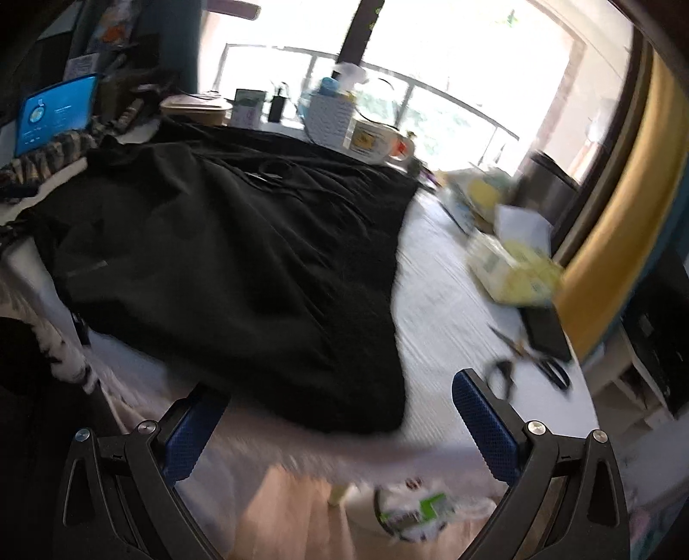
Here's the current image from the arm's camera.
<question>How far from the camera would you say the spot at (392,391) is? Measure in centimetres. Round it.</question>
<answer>It's roughly 13 centimetres from the lens.</answer>
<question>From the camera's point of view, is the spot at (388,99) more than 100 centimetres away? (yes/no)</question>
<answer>Yes</answer>
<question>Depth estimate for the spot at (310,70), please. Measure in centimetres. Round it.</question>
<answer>150 centimetres.</answer>
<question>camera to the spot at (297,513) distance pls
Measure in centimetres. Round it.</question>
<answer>Its depth is about 55 centimetres.</answer>
